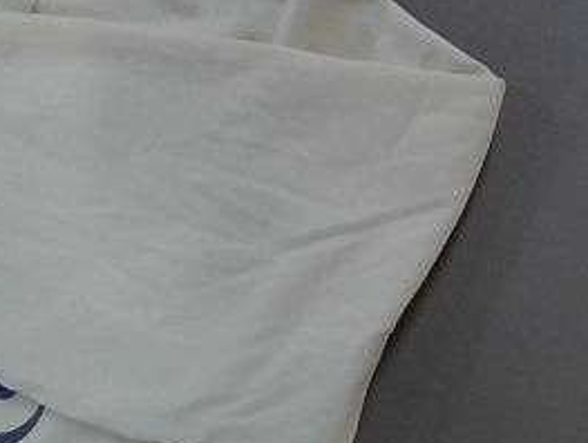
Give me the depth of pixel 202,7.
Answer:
~38.3 centimeters
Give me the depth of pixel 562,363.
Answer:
~33.4 centimeters
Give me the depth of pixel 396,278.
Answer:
~33.6 centimeters
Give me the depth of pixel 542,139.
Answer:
~34.6 centimeters
